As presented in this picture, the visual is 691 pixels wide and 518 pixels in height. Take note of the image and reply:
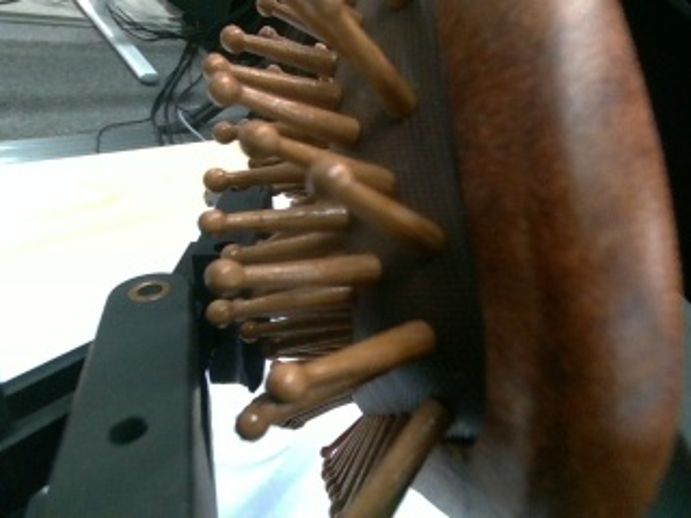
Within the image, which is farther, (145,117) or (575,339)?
(145,117)

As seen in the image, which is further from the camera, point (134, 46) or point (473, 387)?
point (134, 46)

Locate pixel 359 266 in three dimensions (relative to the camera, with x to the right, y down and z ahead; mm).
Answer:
(2, 1, 77)

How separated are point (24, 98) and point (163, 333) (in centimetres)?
152.4

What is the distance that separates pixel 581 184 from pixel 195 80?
1.92 meters

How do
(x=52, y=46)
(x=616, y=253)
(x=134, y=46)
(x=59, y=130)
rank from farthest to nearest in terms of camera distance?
(x=134, y=46) > (x=52, y=46) > (x=59, y=130) > (x=616, y=253)

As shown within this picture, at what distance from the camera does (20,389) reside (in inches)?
2.75

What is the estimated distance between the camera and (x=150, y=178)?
425 millimetres

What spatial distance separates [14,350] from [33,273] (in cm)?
5.8

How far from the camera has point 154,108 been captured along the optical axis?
1.51 m

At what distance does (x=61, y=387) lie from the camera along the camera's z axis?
0.244 feet

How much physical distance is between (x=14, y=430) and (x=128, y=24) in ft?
6.67

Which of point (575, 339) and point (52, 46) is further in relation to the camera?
point (52, 46)

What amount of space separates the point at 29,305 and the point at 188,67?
171.7 cm

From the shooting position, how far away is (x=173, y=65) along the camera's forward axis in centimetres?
174.5

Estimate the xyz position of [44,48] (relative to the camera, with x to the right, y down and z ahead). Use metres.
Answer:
(-0.940, -0.657, 1.426)

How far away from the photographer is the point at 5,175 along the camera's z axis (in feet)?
1.16

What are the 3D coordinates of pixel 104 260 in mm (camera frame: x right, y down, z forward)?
(-177, 1, 338)

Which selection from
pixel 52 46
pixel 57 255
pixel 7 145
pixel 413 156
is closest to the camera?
pixel 413 156

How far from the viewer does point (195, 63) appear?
1811mm

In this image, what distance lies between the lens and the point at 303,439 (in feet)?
1.07

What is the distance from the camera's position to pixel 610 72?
4.8 centimetres

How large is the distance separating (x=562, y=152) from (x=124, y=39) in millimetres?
1985
